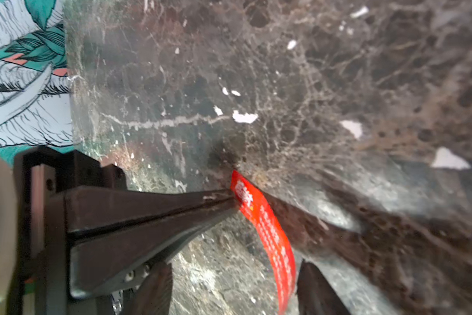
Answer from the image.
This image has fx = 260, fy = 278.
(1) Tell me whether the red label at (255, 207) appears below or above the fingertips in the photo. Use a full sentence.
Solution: In the photo, the red label at (255, 207) is above the fingertips.
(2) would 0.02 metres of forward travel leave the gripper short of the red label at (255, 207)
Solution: yes
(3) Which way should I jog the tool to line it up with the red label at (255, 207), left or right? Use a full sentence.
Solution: To center on the red label at (255, 207), the arm must translate right.
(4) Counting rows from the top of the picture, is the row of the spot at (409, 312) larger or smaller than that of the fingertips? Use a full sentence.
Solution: The row number is larger for the spot at (409, 312).
